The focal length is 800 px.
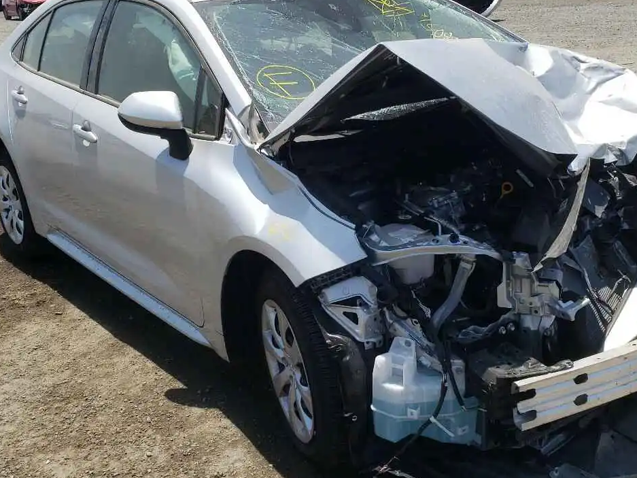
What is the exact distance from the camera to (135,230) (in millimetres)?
3885

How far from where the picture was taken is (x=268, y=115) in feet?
10.8

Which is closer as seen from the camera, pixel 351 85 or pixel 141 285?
pixel 351 85

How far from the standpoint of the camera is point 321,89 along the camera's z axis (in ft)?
9.71

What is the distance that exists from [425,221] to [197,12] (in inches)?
62.0

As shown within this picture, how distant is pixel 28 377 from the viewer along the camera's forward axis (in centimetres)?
420

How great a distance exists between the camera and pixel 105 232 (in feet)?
13.8

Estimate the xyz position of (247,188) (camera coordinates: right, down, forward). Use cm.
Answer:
(-28, -21, 320)

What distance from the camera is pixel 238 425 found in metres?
3.56

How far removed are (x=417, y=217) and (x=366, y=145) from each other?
0.51m

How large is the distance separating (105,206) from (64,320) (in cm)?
105

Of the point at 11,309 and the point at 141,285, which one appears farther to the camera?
the point at 11,309

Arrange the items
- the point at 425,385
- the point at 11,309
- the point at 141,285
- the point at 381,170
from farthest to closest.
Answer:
1. the point at 11,309
2. the point at 141,285
3. the point at 381,170
4. the point at 425,385

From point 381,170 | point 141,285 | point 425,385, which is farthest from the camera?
point 141,285

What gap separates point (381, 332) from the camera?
9.26 ft

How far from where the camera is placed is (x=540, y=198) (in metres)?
2.97

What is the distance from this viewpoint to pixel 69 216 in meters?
4.57

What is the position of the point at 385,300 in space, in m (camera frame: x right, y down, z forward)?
(0.24, 0.22, 2.79)

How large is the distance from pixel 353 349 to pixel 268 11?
1854 mm

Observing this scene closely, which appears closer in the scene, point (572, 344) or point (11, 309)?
point (572, 344)

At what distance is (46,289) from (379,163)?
2.88 m

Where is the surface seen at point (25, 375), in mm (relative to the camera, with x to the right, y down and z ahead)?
(-1536, 716, 4211)

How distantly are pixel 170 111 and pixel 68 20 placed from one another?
73.0 inches
